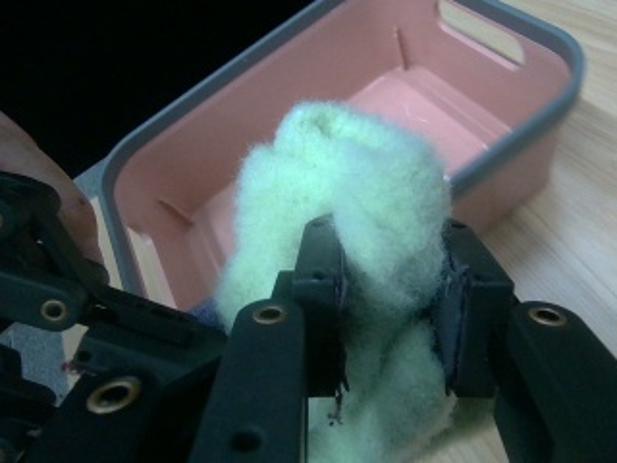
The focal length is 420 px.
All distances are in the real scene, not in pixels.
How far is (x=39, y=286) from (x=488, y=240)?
0.781 ft

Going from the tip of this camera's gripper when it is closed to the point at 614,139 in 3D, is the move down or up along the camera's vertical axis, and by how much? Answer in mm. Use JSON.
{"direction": "up", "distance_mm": 66}

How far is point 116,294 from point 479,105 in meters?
0.286

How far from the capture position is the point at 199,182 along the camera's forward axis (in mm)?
351

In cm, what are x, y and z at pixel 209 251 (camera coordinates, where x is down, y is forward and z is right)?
(1.6, 33.8, -7.7)

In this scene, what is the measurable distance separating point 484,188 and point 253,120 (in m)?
0.194

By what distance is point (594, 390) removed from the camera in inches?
1.98

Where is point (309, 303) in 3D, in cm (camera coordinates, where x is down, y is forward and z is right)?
(1.2, 7.2, 0.0)

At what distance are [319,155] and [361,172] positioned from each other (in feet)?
0.037

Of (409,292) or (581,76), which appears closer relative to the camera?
(409,292)

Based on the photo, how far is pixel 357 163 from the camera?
0.086m

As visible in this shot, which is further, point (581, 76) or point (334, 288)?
point (581, 76)

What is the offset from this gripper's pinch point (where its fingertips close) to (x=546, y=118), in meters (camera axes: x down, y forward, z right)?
(-0.060, 0.076, 0.094)

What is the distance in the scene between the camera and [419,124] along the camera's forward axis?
1.051 feet

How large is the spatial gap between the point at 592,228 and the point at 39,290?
26.8 cm

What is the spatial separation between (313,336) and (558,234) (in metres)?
0.227

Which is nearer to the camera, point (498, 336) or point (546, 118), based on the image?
point (498, 336)

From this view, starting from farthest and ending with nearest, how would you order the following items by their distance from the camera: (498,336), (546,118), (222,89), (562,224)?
(222,89) → (562,224) → (546,118) → (498,336)

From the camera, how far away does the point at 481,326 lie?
7.3cm

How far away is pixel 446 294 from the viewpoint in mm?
81

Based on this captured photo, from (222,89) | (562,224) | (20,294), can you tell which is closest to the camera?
(20,294)

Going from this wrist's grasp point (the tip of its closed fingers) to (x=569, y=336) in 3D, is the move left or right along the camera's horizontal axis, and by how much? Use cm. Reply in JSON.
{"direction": "right", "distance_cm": 2.2}

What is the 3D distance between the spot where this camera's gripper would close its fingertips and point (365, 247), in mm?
32

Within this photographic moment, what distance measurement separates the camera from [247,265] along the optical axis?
0.096 m

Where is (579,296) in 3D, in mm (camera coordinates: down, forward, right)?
(36, 222, 151)

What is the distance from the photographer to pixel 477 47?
0.270 metres

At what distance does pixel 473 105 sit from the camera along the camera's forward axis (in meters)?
0.309
